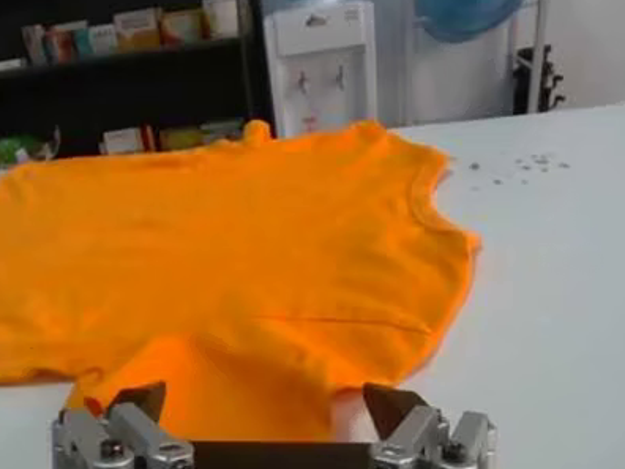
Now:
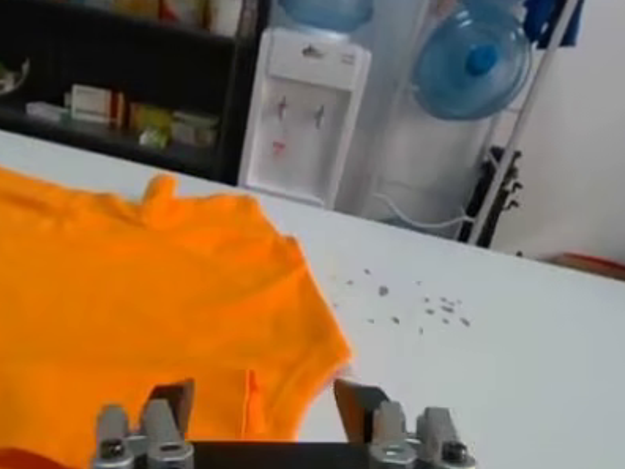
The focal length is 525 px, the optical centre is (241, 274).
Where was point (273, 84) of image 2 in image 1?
[287, 64]
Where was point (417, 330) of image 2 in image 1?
[520, 183]
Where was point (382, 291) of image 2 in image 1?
[474, 166]
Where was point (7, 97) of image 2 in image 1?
hidden
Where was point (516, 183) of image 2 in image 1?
[556, 77]
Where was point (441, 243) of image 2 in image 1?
[511, 120]
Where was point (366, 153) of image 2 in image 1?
[395, 102]
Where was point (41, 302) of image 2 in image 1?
[184, 254]
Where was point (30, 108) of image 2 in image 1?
hidden
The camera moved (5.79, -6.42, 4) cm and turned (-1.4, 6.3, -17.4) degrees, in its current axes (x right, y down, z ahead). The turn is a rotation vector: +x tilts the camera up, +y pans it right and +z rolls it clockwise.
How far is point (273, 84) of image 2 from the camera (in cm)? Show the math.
In image 1: (287, 64)
Lens distortion: small
Without the rotation = (287, 64) rotated by (1.4, -6.3, 17.4) degrees = (293, 66)
Parallax in x = 293 - 273 = 20 px
Pixels from centre = 293 - 241 = 52 px
Depth = (focal length * move right - pixels from centre * move ahead) / parallax = (525 * 5.79 - 52 * 4) / 20 = (3039.75 - 208) / 20 = 2831.75 / 20 = 141.6 cm
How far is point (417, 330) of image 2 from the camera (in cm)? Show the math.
In image 1: (520, 183)
Lens distortion: small
Without the rotation = (520, 183) rotated by (1.4, -6.3, 17.4) degrees = (466, 250)
Parallax in y = 250 - 330 = -80 px
Pixels from centre = 250 - 274 = -24 px
Depth = (focal length * move down - pixels from centre * move ahead) / parallax = (525 * (-6.42) - (-24) * 4) / (-80) = (-3370.5 - (-96)) / (-80) = -3274.5 / (-80) = 40.9 cm
